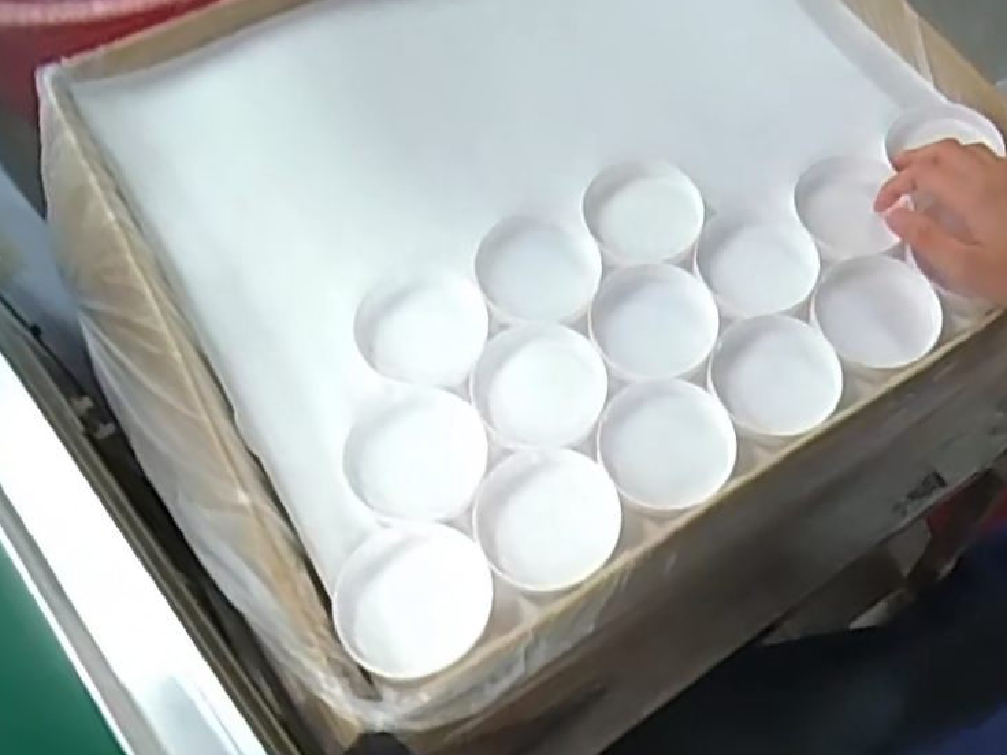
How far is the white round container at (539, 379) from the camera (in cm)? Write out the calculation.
Opposite edges: (470, 386), (608, 386)
Real span ≈ 8.0 cm
Apparent span = 608 - 470 = 138 px
Focal length ≈ 890 px
Distance = focal length · real span / apparent span = 890 · 8.0 / 138 = 51.6 cm
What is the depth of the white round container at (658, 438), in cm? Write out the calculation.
Opposite edges: (596, 446), (737, 446)
Real span ≈ 8.0 cm
Apparent span = 737 - 596 = 141 px
Distance = focal length · real span / apparent span = 890 · 8.0 / 141 = 50.5 cm
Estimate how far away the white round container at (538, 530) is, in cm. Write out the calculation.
Opposite edges: (472, 522), (622, 522)
Real span ≈ 8.2 cm
Apparent span = 622 - 472 = 150 px
Distance = focal length · real span / apparent span = 890 · 8.2 / 150 = 48.7 cm
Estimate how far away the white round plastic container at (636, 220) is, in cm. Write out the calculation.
Opposite edges: (583, 213), (704, 213)
Real span ≈ 7.8 cm
Apparent span = 704 - 583 = 121 px
Distance = focal length · real span / apparent span = 890 · 7.8 / 121 = 57.4 cm
